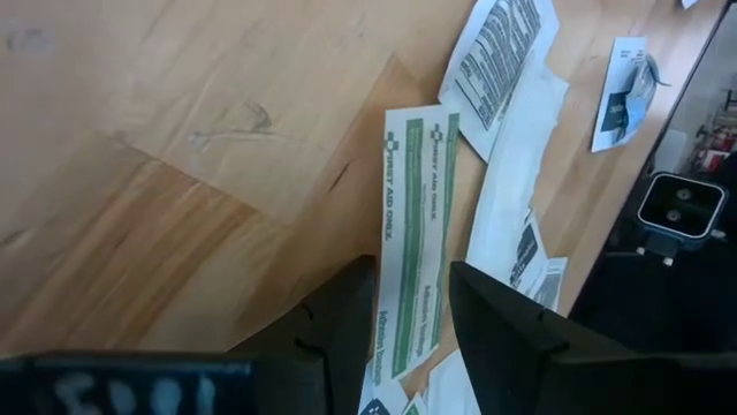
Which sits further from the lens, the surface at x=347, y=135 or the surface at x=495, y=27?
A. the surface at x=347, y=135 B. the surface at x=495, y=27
B. the surface at x=495, y=27

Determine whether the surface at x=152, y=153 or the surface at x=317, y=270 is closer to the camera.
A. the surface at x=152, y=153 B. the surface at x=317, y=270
A. the surface at x=152, y=153

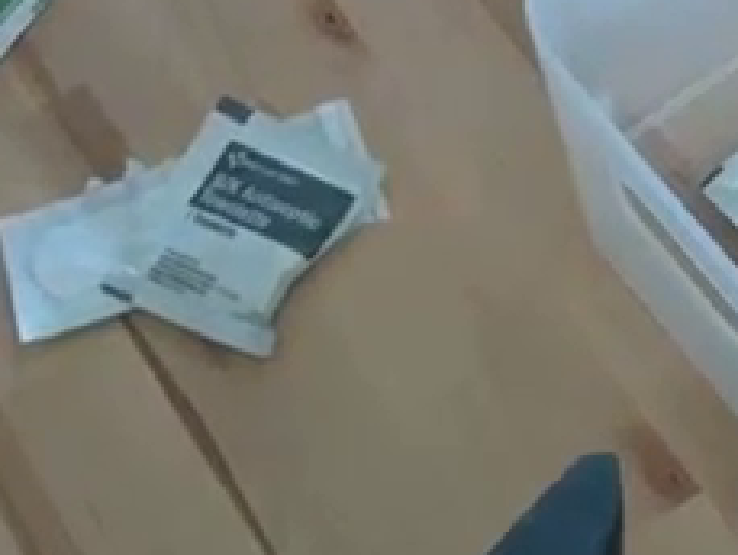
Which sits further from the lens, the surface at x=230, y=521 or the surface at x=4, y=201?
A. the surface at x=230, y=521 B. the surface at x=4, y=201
B. the surface at x=4, y=201

